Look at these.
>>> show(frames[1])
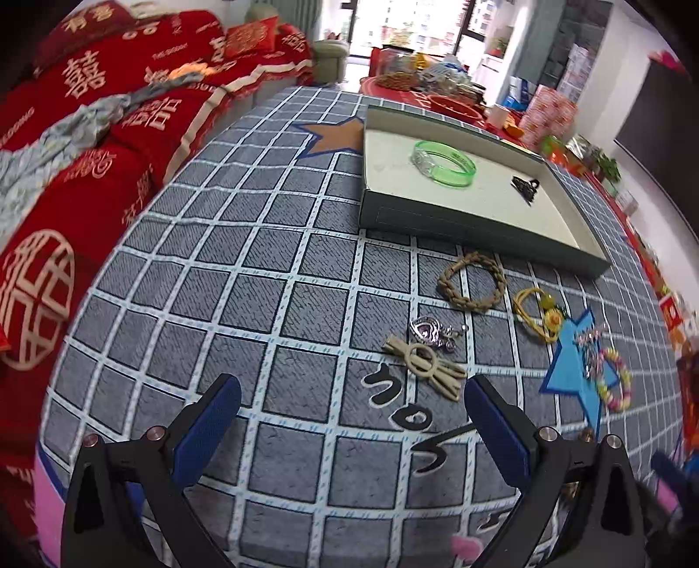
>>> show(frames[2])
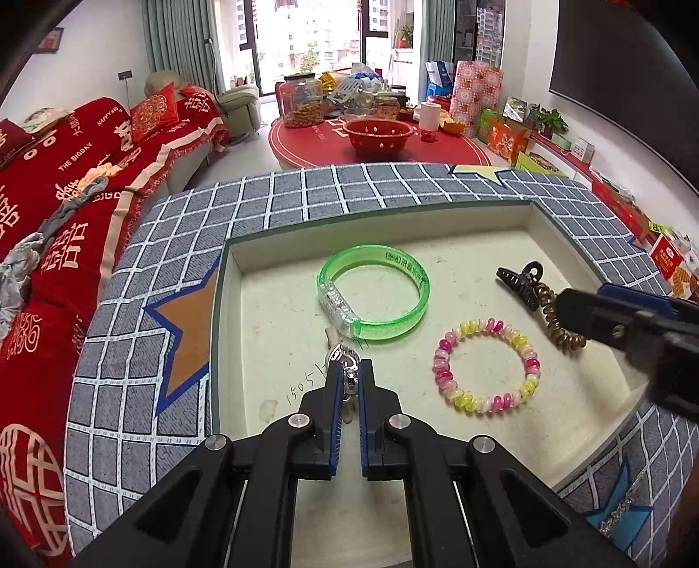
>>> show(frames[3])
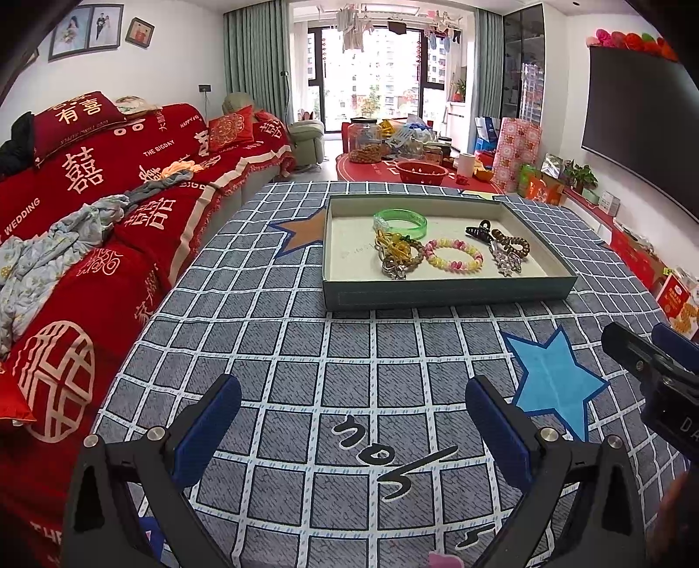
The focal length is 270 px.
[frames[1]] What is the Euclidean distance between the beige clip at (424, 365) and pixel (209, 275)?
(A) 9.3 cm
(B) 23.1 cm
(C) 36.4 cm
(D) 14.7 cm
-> D
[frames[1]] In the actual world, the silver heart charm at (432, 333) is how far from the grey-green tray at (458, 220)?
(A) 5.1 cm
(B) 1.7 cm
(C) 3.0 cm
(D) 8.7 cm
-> D
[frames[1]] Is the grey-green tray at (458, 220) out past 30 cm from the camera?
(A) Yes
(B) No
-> B
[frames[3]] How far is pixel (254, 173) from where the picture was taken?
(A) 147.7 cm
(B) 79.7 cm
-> A
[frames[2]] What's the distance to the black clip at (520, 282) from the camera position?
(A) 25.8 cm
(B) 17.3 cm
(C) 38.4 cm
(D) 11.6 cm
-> B
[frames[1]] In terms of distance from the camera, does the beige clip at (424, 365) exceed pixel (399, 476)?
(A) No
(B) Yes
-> B
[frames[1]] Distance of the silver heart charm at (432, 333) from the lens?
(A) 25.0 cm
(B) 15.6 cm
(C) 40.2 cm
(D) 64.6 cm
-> B
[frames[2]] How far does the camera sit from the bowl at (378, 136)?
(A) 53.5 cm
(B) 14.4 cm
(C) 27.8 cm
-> A
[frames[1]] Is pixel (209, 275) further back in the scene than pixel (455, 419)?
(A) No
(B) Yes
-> B
